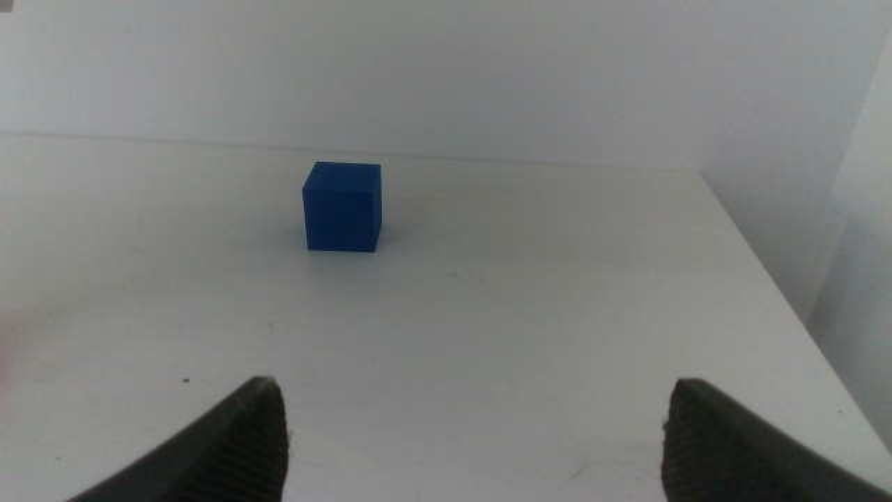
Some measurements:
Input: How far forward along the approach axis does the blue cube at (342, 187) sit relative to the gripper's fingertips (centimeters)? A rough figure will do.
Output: 34 centimeters
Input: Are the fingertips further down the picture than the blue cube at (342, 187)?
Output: yes
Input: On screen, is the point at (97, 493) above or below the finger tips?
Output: below
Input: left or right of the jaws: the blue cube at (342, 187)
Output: left
